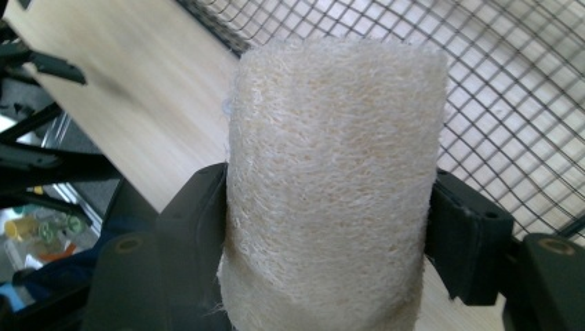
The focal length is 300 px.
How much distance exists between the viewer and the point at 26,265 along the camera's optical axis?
129.2 cm

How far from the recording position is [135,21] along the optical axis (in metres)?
0.31

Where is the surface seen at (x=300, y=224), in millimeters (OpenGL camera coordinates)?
(2, -14, -71)

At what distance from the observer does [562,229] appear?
0.20m

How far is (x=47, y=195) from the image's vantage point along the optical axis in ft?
4.54

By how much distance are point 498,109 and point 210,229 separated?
21.9 centimetres

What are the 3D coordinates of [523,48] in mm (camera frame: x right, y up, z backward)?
(156, 78, -200)

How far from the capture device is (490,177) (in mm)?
215

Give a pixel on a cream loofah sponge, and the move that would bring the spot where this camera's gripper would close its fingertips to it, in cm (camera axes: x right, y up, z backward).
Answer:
[335, 179], offset (0.1, 0.3, 4.5)

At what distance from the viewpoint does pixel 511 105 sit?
206mm

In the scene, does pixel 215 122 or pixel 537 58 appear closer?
pixel 537 58

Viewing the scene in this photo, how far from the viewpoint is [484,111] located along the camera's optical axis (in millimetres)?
212

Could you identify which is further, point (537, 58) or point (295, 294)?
point (537, 58)

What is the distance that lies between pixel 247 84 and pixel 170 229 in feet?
0.12

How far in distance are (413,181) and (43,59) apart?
1.032 feet

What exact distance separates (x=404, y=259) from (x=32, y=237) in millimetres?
1676

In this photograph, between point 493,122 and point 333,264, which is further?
point 493,122

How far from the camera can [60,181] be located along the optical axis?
0.48 metres
